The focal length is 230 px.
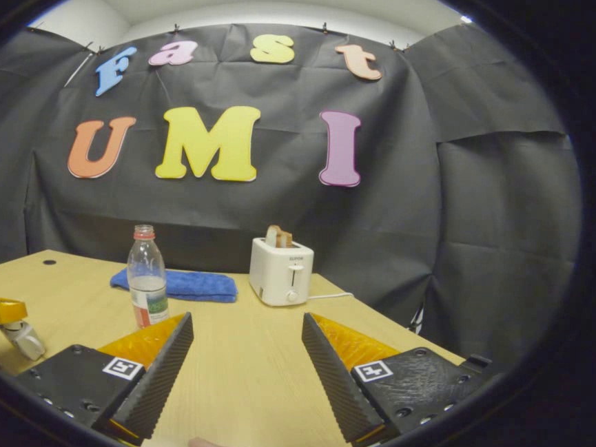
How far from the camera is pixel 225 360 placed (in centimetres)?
27.9

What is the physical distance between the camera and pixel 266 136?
693 mm

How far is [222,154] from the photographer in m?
0.670

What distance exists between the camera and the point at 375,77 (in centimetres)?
71.9

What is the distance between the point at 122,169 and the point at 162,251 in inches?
15.17

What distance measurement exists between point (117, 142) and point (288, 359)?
0.956 m

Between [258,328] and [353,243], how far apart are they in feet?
1.609

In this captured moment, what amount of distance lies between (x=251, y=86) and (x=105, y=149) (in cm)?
65.0

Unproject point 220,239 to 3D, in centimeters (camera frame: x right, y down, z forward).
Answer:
(-25.4, 6.1, 69.0)

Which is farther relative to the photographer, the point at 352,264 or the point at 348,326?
the point at 352,264

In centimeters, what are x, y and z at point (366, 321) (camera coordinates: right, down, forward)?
(17.8, 26.2, 46.7)

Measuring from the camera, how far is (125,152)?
0.587 m

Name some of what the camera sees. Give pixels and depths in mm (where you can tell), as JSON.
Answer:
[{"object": "folded blue towel", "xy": [181, 285], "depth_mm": 489}, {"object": "white toaster", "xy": [281, 273], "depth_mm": 513}, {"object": "bottle", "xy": [147, 286], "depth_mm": 242}, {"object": "teapot lid", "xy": [26, 338]}]

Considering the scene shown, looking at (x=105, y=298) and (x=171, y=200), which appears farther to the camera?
(x=171, y=200)

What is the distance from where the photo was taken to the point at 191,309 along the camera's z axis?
17.04 inches

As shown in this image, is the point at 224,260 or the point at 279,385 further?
the point at 224,260

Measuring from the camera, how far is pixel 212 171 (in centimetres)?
66.8

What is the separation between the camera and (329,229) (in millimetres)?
771
